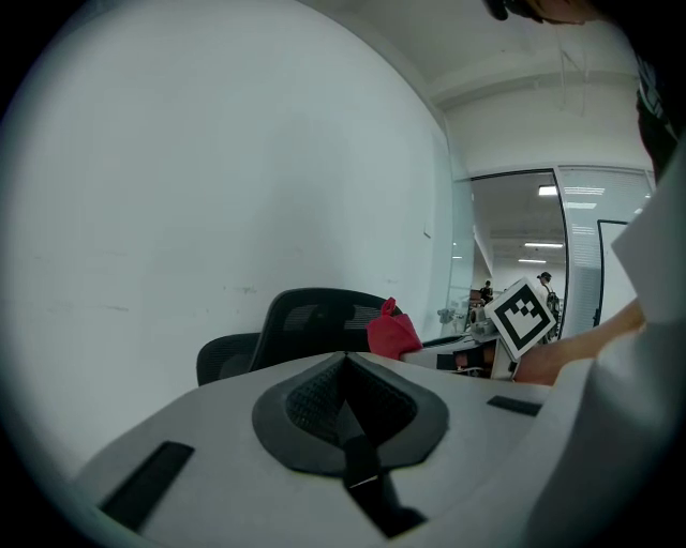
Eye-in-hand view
Input: Which is further into the scene, pixel column 398, row 164 or pixel column 253, row 380? Tell me briefly.
Output: Pixel column 398, row 164 is deeper.
Input: I'd like the distance from the camera to pixel column 218, row 188. Tell me briefly.
Output: Its depth is about 26.0 centimeters.
Input: please estimate depth for pixel column 280, row 329
Tell me briefly.
Output: It's roughly 23.3 centimeters from the lens.
